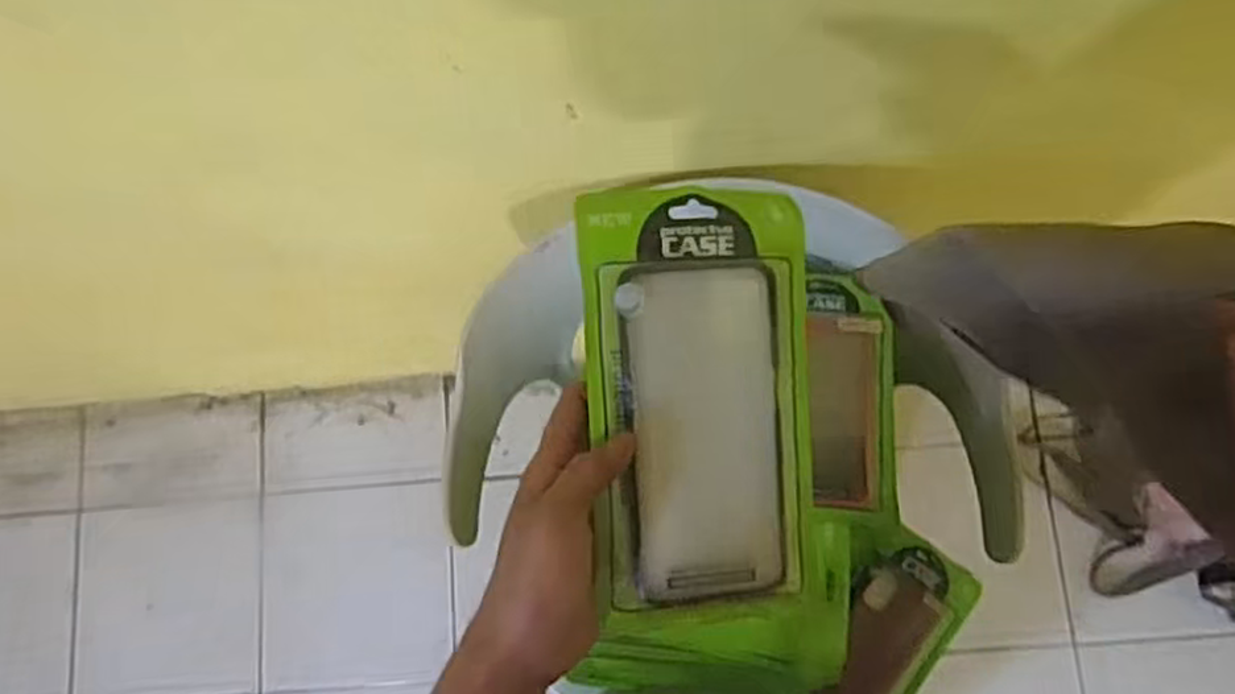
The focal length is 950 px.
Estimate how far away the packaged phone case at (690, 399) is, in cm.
45.6
